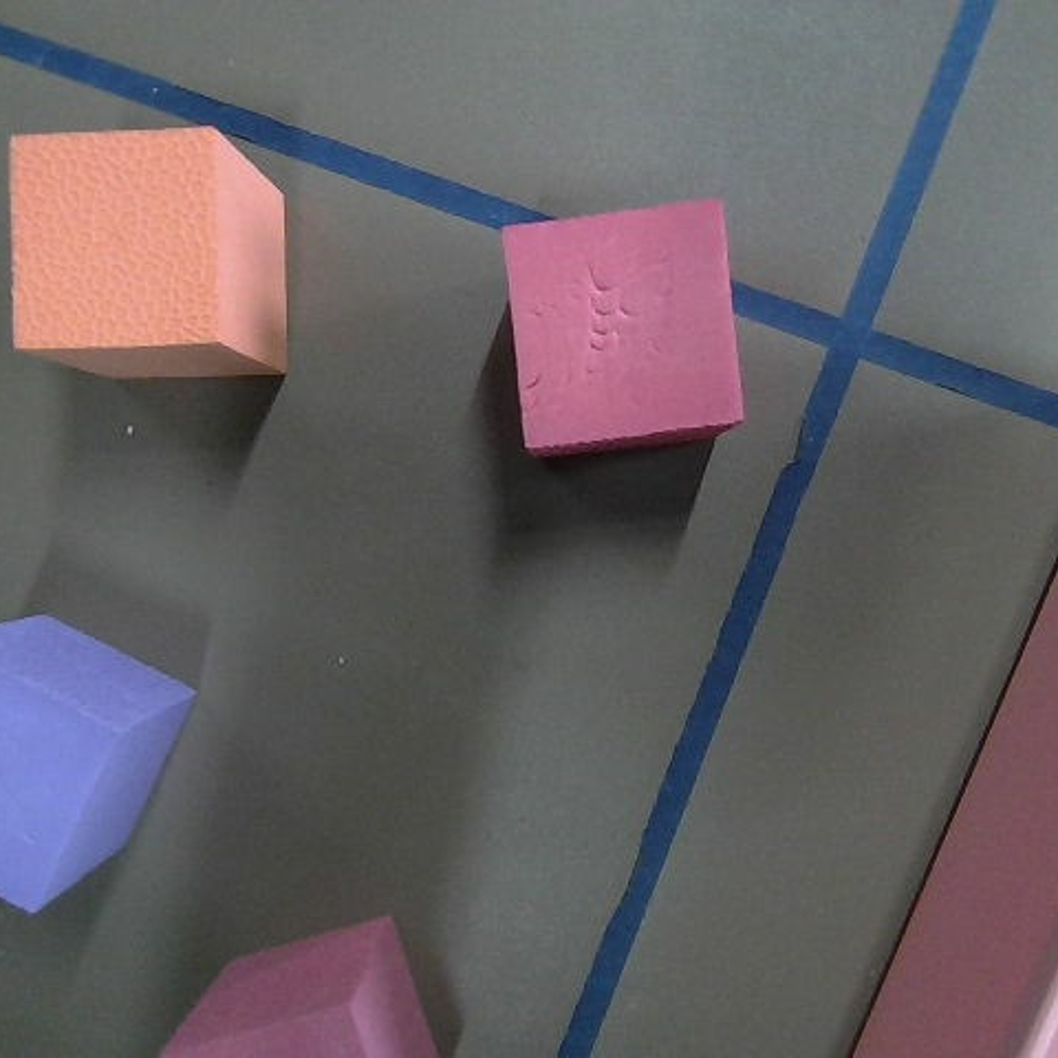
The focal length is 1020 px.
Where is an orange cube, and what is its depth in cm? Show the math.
Position in the image: (148, 232)
Edges: (14, 256), (283, 250)
Size in pixels = √((283 − 14)² + (256 − 250)²) = 269 px
Physical size ≈ 7.9 cm
Distance from the camera = focal length × physical size ÷ size in pixels = 1020 × 7.9 ÷ 269 = 30.0 cm
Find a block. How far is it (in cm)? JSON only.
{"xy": [20, 765], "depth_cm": 28.9}
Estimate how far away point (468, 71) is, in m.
0.335
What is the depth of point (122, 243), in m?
0.283
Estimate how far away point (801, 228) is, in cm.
32.8
